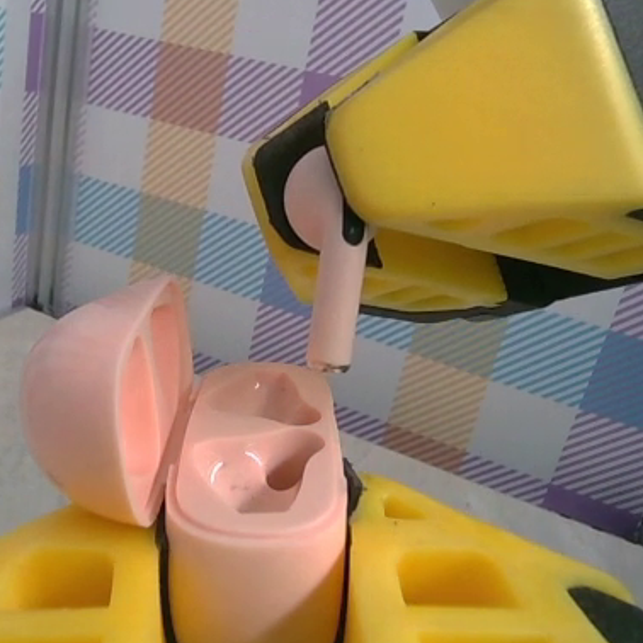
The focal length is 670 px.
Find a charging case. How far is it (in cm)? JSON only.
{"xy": [247, 528], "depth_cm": 6.5}
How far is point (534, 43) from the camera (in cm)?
8.0
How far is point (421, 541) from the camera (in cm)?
6.8
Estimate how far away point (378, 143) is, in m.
0.083
